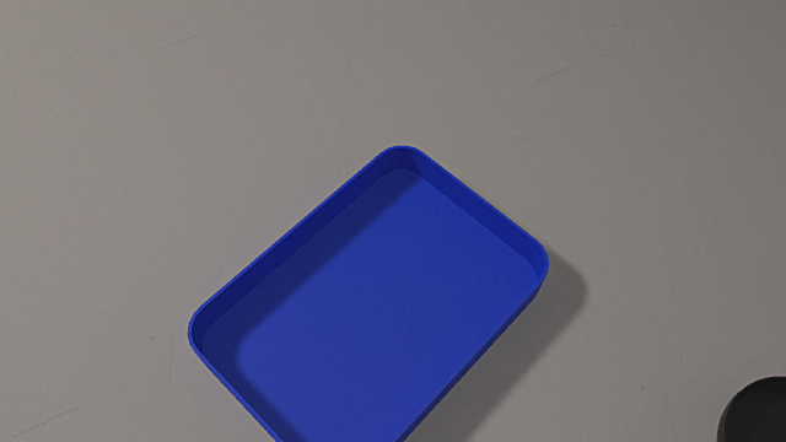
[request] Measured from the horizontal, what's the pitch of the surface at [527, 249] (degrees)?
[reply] 90°
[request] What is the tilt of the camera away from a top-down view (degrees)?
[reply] 29°
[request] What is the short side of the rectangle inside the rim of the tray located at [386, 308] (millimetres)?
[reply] 128 mm
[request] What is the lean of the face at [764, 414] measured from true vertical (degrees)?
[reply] 90°
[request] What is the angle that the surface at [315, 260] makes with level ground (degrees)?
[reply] 0°
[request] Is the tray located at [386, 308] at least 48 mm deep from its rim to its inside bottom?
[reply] no
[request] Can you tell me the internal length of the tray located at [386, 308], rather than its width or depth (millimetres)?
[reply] 182 mm
